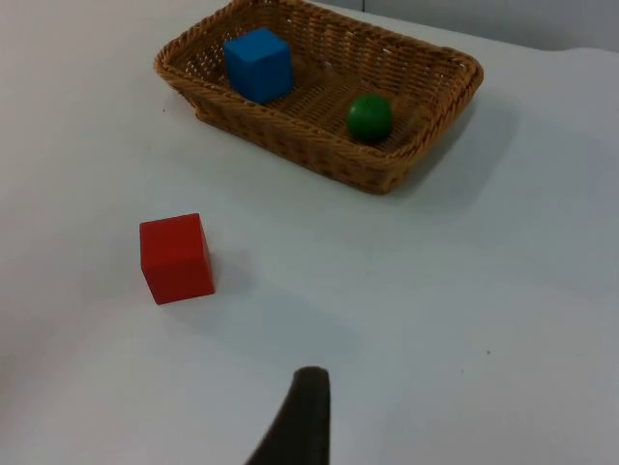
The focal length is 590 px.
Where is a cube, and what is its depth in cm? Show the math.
Location: (176, 259)
Edge pixels: (167, 218), (182, 299)
Apparent size = √((182 − 167)² + (299 − 218)²) = 82 px
True size ≈ 6.6 cm
Distance = focal length × true size ÷ apparent size = 590 × 6.6 ÷ 82 = 47.5 cm
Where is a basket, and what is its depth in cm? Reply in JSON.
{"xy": [289, 136], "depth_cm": 52.6}
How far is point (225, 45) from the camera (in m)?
0.599
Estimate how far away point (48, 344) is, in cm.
45.3
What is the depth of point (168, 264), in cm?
43.3
